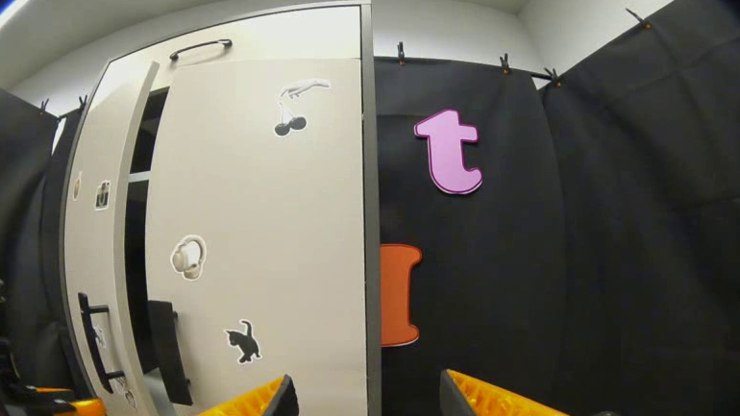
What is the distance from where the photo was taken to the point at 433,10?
1.734m

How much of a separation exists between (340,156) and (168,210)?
8.48 inches

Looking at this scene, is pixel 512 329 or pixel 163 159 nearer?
pixel 163 159

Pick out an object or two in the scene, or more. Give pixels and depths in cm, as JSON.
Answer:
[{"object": "shoe cabinet", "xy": [283, 263], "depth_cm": 32.1}]

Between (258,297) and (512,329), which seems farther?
(512,329)

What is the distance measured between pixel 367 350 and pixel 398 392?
0.557 meters

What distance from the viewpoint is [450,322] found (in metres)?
0.775

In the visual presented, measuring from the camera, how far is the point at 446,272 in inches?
31.68

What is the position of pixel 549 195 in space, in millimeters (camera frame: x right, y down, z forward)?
(604, -59, 914)

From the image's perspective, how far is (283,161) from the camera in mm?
339

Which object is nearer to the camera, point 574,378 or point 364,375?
point 364,375

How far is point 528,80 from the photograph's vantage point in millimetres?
1073

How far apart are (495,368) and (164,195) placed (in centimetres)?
95.8

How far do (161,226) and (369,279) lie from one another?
0.253 metres

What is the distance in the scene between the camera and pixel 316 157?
0.348m

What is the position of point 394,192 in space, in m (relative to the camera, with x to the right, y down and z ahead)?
(0.067, -0.048, 0.835)

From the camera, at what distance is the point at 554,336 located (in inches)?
31.32

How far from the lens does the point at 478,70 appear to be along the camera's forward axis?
3.499 feet
